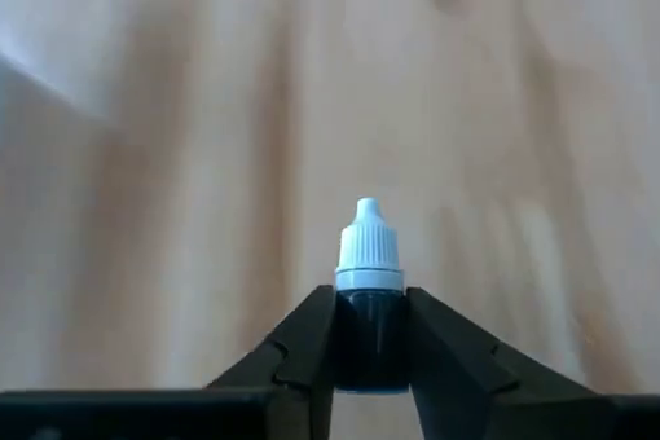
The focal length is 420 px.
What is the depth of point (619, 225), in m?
0.139
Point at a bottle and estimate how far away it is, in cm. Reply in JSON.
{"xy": [372, 306], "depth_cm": 9.6}
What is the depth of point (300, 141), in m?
0.165
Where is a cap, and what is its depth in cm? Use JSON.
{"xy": [369, 271], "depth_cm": 10.0}
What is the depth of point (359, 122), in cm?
16.5
